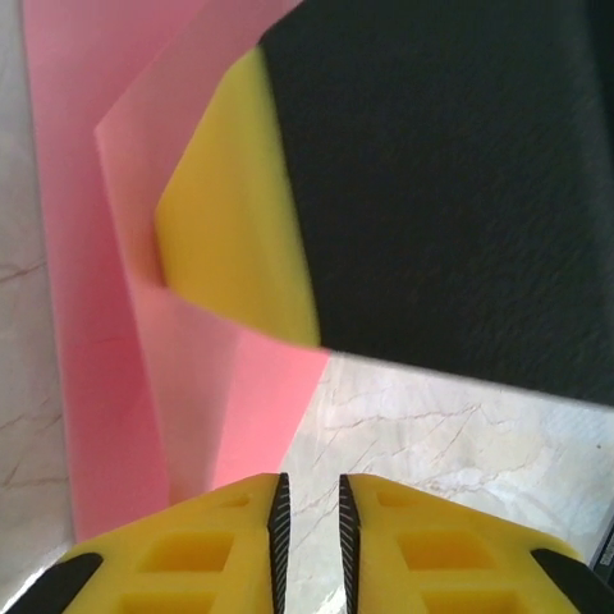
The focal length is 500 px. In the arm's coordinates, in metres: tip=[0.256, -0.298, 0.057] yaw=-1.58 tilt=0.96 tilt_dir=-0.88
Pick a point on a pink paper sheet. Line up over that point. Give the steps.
Pink paper sheet: pixel (184, 403)
Spot straight below the gripper: (187, 467)
Gap right in the picture ≈ -0.002 m
Gap up in the picture ≈ 0.016 m
Picture right, in the arm's axes = (cos(yaw), sin(yaw)) = (cos(-1.58), sin(-1.58)) = (-0.009, -1.000)
Picture up, in the arm's axes = (-sin(yaw), cos(yaw)) = (1.000, -0.009)
Move = gap right × picture right + gap up × picture up = -0.002 × (-0.009, -1.000) + 0.016 × (1.000, -0.009) = (0.016, 0.002) m
Target = tip + move = (0.256, -0.298) + (0.016, 0.002) = (0.272, -0.296) m
Length of the move = √(0.016² + 0.002²) = 0.016 m
Already lined up (within 0.02 m)? 0.016 < 0.02, so yes
